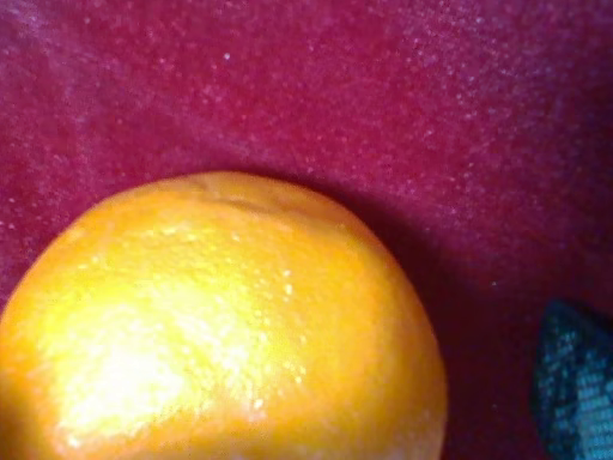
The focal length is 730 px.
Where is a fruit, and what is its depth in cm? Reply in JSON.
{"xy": [212, 328], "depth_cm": 9.5}
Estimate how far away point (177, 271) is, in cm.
9.9
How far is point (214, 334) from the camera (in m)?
0.095
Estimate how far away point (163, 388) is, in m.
0.093
